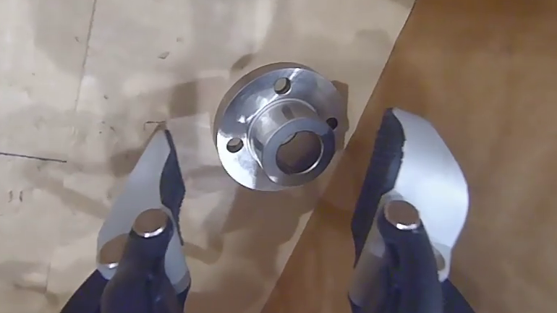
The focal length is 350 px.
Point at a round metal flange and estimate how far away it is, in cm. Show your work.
Location: (281, 121)
Edge pixels: (279, 63), (279, 189)
Span in pixels = 189 - 63 = 126 px
Actual span ~ 4.8 cm
Distance from the camera = focal length * actual span / span in pixels = 350 * 4.8 / 126 = 13.3 cm
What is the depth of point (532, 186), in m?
0.094
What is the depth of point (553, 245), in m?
0.087
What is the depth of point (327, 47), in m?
0.139
